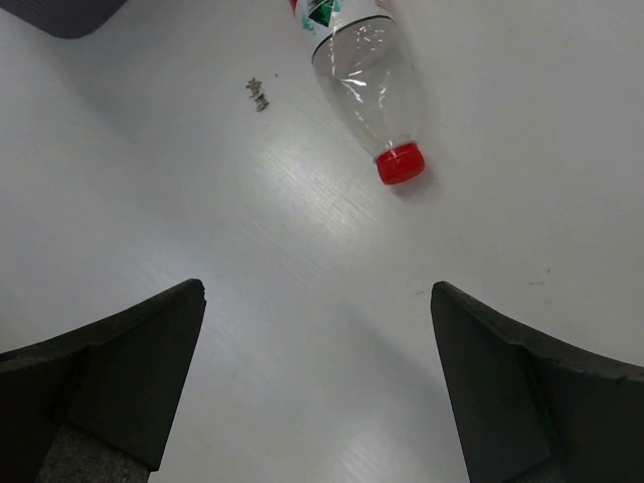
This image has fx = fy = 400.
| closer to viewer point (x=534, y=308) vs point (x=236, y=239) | Point (x=534, y=308) |
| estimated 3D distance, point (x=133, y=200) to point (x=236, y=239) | 4.2 inches |
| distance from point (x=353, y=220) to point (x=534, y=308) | 5.6 inches |
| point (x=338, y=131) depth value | 12.2 inches |
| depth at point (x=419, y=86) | 11.8 inches |
